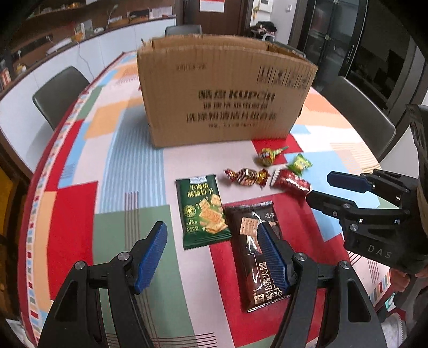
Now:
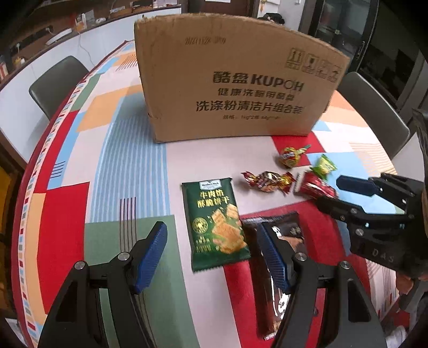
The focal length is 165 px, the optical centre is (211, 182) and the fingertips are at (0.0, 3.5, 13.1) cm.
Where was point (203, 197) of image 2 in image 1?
[192, 189]
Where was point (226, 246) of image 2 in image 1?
[211, 227]
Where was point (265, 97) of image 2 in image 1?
[242, 108]
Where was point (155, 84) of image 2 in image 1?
[154, 102]
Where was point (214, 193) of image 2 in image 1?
[201, 186]
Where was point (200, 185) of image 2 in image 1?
[190, 180]
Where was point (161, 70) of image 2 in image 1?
[159, 91]
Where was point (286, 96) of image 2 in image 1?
[260, 105]
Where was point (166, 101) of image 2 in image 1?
[163, 115]
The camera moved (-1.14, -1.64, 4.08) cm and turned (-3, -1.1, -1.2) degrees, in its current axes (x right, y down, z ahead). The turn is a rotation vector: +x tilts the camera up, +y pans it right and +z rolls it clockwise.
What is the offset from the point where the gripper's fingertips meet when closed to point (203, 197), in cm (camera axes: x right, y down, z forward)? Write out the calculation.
Match in image 1: (192, 189)
Lens distortion: small
With the camera's turn undone = (192, 189) rotated by (3, 1.1, 1.2) degrees = (195, 180)
Parallax in y = 180 - 197 = -17 px
Pixels from centre = 180 - 182 = -2 px
Depth = (focal length × move down - pixels from centre × move ahead) / parallax = (165 × (-1.64) - (-2) × 4.08) / (-17) = (-270.6 - (-8.16)) / (-17) = -262.44 / (-17) = 15.4 cm
Right of the camera = (x - centre x) × depth / focal length = (203 - 211) × 15.4 / 165 = -0.7 cm
Down from the camera = (y - centre y) × depth / focal length = (197 - 182) × 15.4 / 165 = 1.4 cm
Offset = (right, down, depth) - fingertips = (-0.7, 1.4, 15.4) - (0.0, 3.5, 13.1) = (-0.7, -2.1, 2.3) cm
Would closing now pinch that exact spot? no
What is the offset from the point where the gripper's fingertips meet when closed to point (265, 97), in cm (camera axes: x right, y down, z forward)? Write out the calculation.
Match in image 1: (242, 108)
Lens distortion: too large to triangulate
Estimated depth ≈ 15.6 cm
Right of the camera ≈ 5.9 cm
Down from the camera ≈ -9.2 cm
Offset = (right, down, depth) - fingertips = (5.9, -9.2, 15.6) - (0.0, 3.5, 13.1) = (5.9, -12.7, 2.5) cm
Would closing now pinch that exact spot? no
